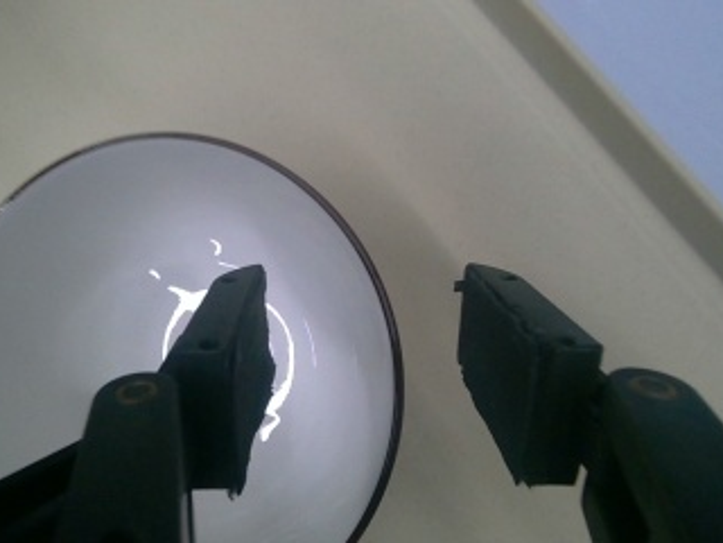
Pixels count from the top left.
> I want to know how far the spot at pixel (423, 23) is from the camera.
177 mm
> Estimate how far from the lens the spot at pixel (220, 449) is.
71 mm
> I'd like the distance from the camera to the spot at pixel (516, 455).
78 mm
